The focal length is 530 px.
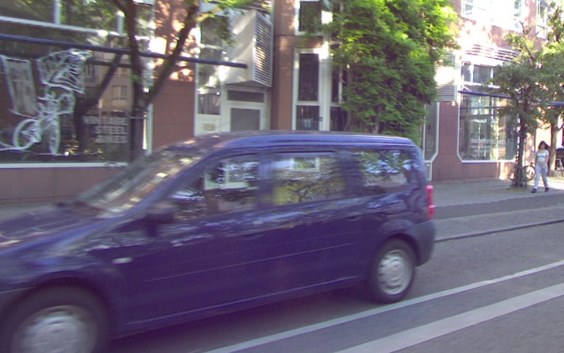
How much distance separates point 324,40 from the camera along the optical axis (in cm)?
1352

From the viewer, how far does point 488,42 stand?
19157mm

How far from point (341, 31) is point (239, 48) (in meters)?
2.59

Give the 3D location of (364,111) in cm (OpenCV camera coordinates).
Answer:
(215, -164, 1362)

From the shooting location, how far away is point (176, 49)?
13.0 meters

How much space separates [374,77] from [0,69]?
8183 mm

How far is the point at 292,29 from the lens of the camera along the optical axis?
45.1 feet

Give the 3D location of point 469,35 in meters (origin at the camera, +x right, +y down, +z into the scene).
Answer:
(6.92, -5.00, 18.60)

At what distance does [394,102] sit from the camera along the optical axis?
14.3 meters

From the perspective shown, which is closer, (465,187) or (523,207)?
(523,207)

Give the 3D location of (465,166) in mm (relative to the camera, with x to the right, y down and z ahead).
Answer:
(6766, -329, 18913)

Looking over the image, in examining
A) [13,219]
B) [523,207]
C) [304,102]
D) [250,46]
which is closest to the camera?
[13,219]

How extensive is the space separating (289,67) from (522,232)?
292 inches

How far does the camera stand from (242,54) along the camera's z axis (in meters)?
12.9

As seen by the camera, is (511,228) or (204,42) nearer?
(511,228)

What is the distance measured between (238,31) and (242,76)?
108cm

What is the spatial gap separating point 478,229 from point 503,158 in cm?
1274

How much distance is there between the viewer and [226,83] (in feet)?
45.2

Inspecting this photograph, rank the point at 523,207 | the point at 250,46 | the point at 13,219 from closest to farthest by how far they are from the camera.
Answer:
the point at 13,219, the point at 523,207, the point at 250,46

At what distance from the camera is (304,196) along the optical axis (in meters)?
5.36

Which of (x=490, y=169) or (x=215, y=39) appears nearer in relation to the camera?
(x=215, y=39)

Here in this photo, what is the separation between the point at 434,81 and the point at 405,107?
112 centimetres

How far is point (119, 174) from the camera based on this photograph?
4.72 meters
